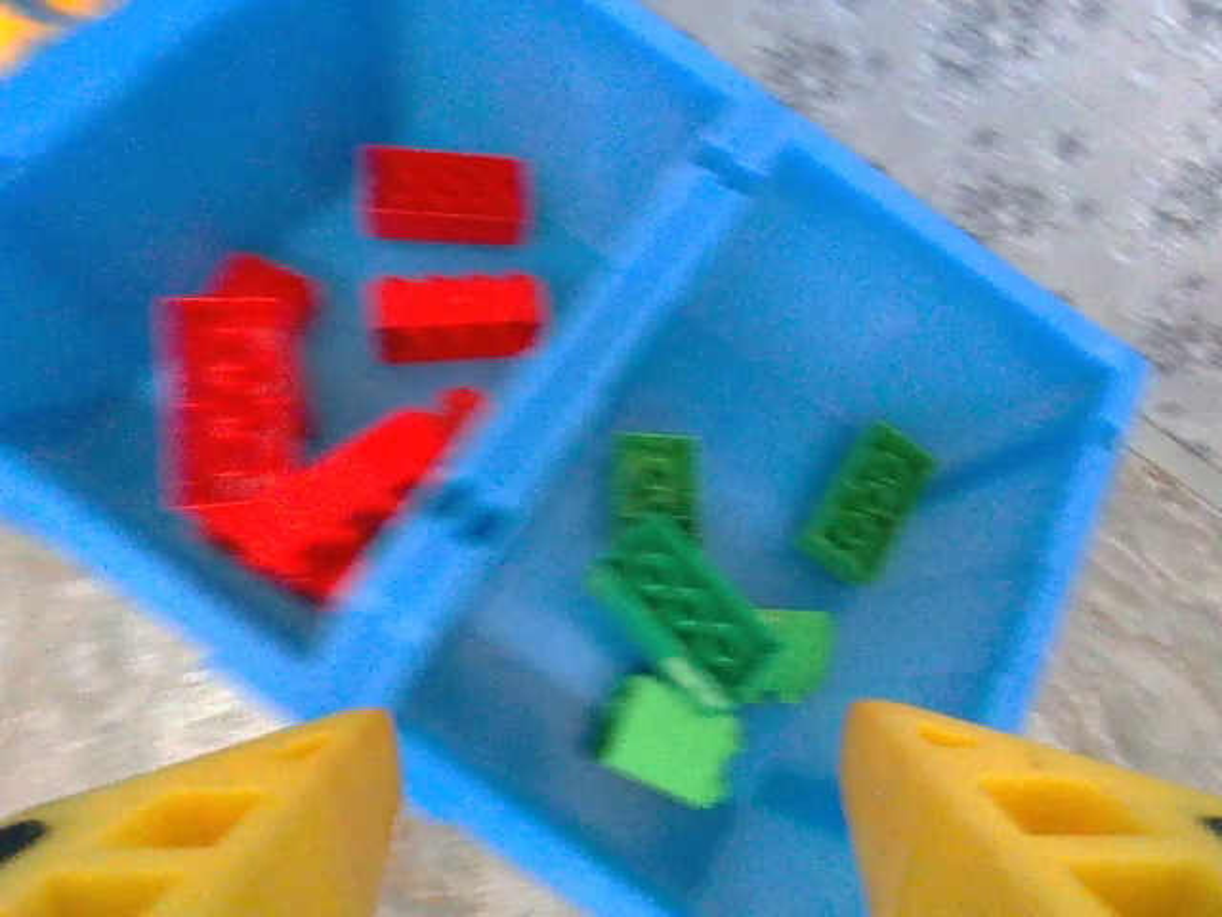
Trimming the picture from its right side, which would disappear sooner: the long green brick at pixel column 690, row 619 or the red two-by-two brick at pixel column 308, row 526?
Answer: The long green brick.
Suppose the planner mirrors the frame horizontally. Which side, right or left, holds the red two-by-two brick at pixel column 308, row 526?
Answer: Right.
